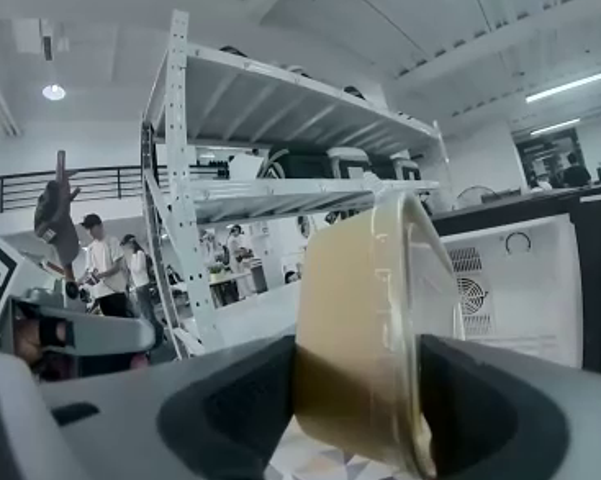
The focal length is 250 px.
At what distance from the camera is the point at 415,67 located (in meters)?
2.23

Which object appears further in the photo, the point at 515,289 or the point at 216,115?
the point at 216,115

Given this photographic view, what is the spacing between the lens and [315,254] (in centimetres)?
10.4

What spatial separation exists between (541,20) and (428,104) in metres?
2.00

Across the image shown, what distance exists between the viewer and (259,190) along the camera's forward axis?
693 mm

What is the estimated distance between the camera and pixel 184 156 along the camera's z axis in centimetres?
58.1

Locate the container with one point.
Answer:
[369,330]

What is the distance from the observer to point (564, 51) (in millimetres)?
1427

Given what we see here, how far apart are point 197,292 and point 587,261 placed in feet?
2.16

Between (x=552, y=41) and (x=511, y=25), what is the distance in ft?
2.70

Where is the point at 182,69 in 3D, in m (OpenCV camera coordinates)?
(-0.344, -0.449, 0.582)

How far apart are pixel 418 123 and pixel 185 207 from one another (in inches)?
63.12

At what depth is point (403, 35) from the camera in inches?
67.30

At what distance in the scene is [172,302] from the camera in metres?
1.04

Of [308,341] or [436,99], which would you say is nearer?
[308,341]

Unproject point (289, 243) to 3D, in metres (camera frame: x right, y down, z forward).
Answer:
(-0.237, 0.068, 5.105)

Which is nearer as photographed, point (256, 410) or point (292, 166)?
point (256, 410)

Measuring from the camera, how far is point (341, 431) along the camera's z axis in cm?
8.0
